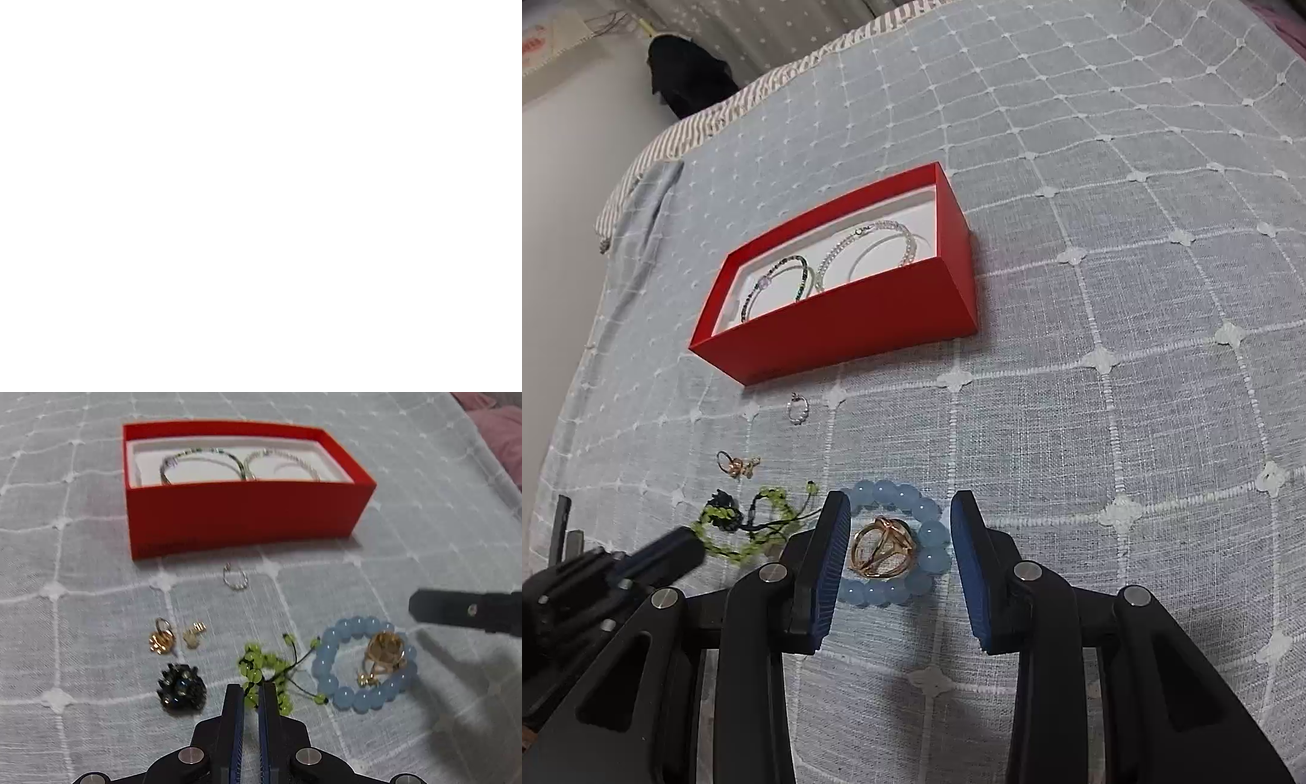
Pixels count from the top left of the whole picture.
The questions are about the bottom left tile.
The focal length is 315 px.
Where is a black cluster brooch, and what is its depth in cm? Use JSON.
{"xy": [182, 691], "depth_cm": 14.3}
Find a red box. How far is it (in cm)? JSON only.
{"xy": [246, 519], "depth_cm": 20.3}
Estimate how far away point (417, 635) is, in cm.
20.6
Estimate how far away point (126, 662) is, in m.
0.16
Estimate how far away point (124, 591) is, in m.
0.18
